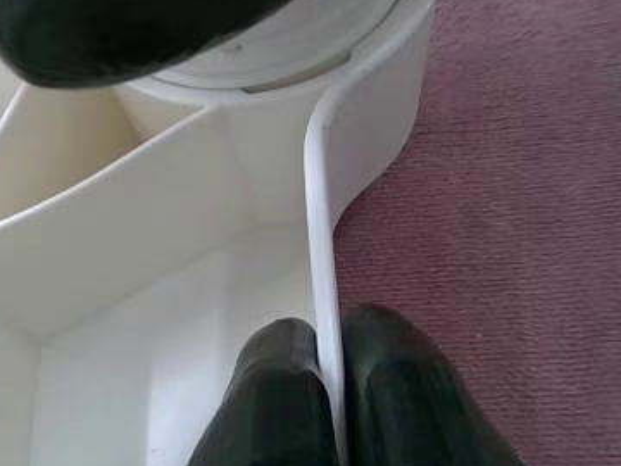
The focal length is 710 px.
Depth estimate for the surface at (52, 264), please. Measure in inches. around 5.3 in
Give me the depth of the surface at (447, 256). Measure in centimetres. around 14.8 cm
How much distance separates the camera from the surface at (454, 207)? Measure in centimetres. around 15.4 cm
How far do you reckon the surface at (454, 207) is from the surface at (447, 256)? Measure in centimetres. around 1.2 cm
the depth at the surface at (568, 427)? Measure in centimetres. around 12.9 cm
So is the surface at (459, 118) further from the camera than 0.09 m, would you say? yes
